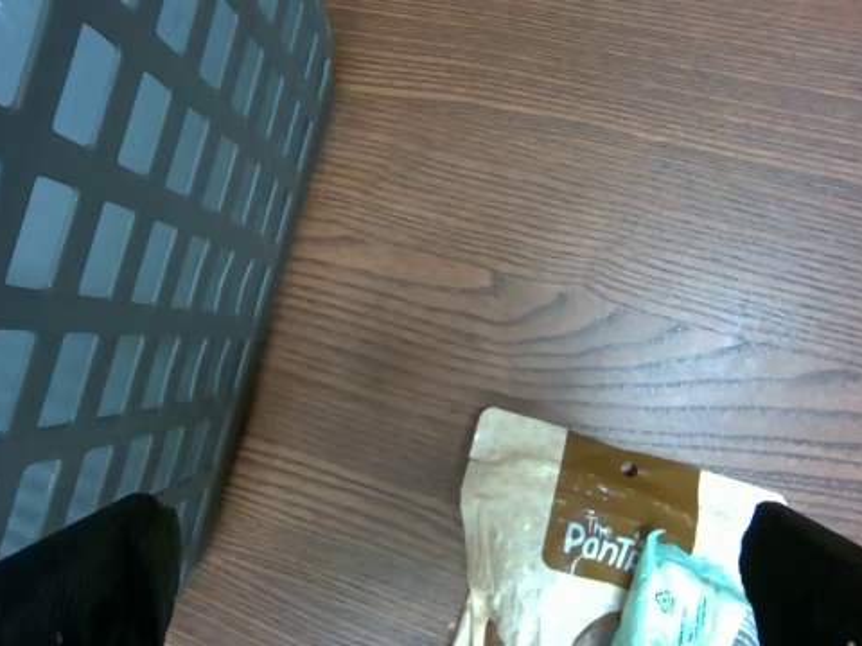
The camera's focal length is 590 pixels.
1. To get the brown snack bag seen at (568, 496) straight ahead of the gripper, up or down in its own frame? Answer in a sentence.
In gripper coordinates, pointing straight at the brown snack bag seen at (568, 496) requires the gripper to move down.
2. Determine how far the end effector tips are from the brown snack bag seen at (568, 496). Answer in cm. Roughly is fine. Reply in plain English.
Straight-line range from the fingertips to the brown snack bag: 19 centimetres.
